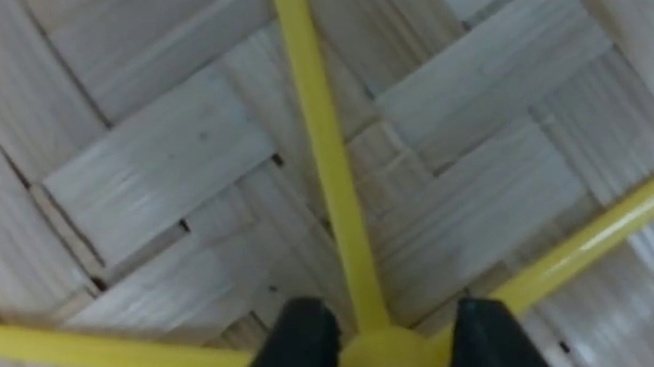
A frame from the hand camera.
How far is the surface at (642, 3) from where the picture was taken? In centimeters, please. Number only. 14.0
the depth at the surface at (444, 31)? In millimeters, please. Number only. 140
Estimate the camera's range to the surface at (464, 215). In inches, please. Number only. 5.5
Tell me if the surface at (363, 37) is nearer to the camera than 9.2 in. Yes.
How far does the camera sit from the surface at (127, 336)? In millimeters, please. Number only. 137
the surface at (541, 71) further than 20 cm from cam No.
